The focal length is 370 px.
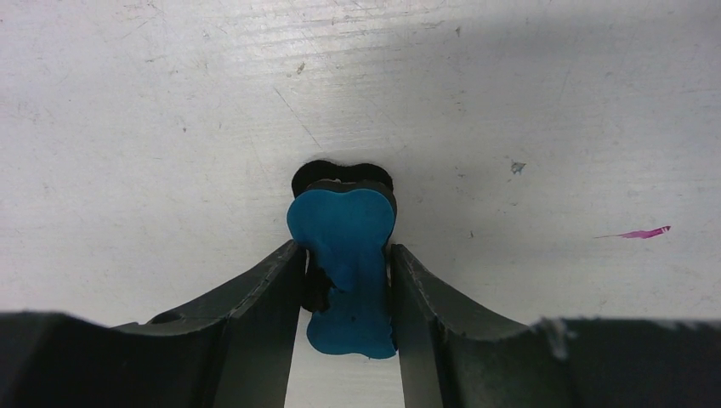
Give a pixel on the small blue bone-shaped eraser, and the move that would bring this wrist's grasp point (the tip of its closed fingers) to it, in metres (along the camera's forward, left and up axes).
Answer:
[347, 263], offset (-0.020, -0.001, -0.003)

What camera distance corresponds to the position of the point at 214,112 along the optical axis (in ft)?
0.456

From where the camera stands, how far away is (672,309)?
148mm

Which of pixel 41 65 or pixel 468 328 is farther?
pixel 41 65

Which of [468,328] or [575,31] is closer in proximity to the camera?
[468,328]

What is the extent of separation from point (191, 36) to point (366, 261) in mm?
101

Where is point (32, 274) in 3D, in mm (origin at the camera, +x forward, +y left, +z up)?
(178, 160, -32)

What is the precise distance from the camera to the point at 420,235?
5.82 inches

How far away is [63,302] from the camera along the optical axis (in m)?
0.182

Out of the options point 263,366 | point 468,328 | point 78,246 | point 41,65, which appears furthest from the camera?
point 78,246

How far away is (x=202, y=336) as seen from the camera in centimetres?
5.7

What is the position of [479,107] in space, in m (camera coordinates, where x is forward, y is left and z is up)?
(0.128, -0.042, 0.035)

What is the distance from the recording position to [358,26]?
12.3 cm

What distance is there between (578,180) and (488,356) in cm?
11.3

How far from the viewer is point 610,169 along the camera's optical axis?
5.14 inches

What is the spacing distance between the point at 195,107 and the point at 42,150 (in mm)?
74

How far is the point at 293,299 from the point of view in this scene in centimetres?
12.9

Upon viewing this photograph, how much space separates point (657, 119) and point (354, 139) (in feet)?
0.340
